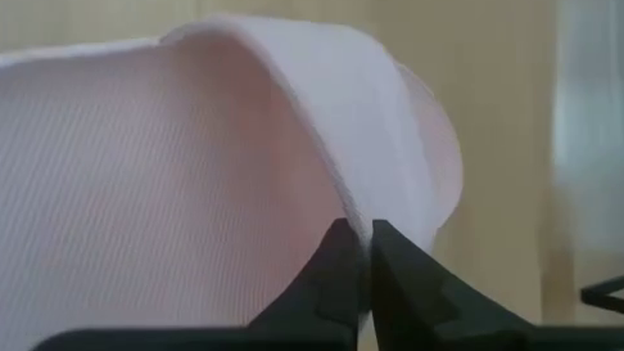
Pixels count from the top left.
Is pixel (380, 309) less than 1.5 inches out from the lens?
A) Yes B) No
B
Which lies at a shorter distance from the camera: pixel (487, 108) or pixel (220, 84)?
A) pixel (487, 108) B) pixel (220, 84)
B
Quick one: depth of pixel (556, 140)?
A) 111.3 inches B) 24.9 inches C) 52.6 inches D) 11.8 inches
D
